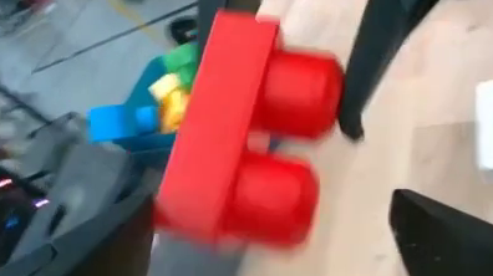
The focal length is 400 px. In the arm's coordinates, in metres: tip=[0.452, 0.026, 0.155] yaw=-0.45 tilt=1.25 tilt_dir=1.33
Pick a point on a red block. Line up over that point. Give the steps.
Red block: at (239, 192)
Spot straight below the gripper: (270, 203)
Offset right in the image ≈ -0.005 m
Offset up in the image ≈ 0.001 m
Image right, in the arm's axes = (cos(yaw), sin(yaw)) = (cos(-0.45), sin(-0.45)) = (0.900, -0.435)
Image up, in the arm's axes = (-sin(yaw), cos(yaw)) = (0.435, 0.900)
Move = offset right × image right + offset up × image up = -0.005 × (0.900, -0.435) + 0.001 × (0.435, 0.900) = (-0.004, 0.003) m
Goal = tip + move = (0.452, 0.026) + (-0.004, 0.003) = (0.448, 0.029) m
Length of the move = √((-0.004)² + 0.003²) = 0.005 m
Lined up to begin with (within 0.02 m)? 0.005 < 0.02, so yes
